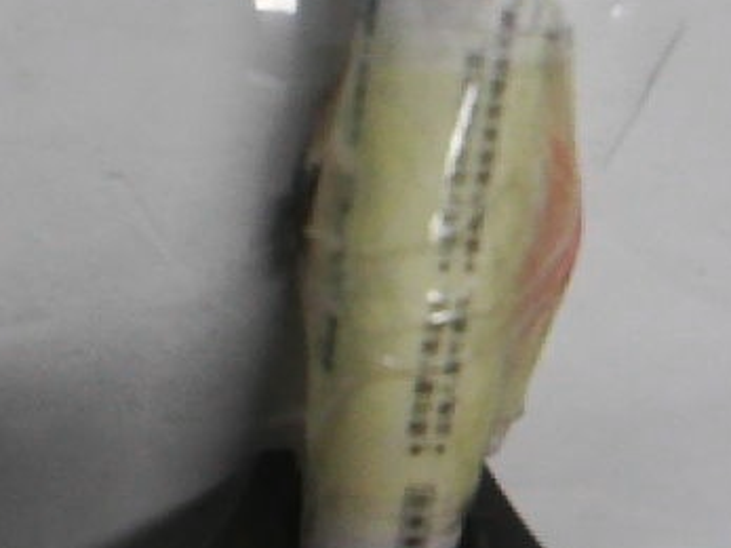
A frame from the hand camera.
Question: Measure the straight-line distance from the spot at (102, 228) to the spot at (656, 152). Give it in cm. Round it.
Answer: Looks like 6 centimeters.

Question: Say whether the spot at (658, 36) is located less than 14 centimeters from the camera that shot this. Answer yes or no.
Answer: yes

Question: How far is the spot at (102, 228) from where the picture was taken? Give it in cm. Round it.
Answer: The spot at (102, 228) sits about 11 centimeters away.

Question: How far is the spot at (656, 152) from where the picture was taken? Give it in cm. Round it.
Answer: Estimated at 11 centimeters.

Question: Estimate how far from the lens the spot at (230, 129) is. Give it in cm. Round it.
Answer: About 10 centimeters.

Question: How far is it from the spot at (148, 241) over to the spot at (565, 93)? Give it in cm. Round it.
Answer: Around 4 centimeters.

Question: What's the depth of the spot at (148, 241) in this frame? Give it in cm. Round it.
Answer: Maybe 11 centimeters.

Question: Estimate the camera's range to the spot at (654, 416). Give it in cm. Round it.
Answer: 13 centimeters.

